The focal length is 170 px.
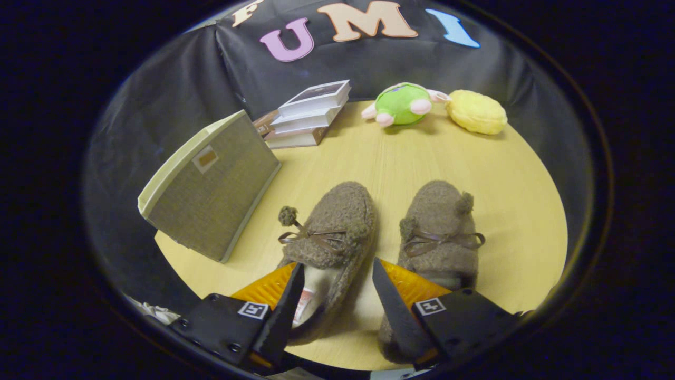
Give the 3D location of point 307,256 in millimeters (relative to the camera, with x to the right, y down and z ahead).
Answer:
(-30, 60, 142)

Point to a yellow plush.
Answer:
(476, 112)

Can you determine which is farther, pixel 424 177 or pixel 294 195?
pixel 294 195

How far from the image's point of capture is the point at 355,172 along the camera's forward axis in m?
0.308

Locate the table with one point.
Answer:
[517, 200]

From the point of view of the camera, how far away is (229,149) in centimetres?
24.2

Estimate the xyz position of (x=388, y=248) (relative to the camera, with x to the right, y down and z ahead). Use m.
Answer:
(0.059, 0.075, 0.206)

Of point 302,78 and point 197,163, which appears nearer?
point 197,163

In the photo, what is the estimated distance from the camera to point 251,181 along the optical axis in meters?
0.308

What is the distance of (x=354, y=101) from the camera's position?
678 millimetres

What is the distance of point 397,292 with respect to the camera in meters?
0.085

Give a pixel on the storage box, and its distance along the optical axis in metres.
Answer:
(211, 190), 0.219 metres

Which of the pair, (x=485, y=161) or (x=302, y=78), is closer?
(x=485, y=161)

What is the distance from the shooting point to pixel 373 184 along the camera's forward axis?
0.918 feet

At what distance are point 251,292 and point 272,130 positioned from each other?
1.563 feet

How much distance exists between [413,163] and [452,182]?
0.081 metres

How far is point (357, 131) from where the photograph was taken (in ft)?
1.315

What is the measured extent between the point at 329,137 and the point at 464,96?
0.377 metres

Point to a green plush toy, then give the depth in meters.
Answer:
(403,104), 0.304 meters

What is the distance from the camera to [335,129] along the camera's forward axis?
1.428 ft

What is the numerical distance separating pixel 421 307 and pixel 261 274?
9.12 inches
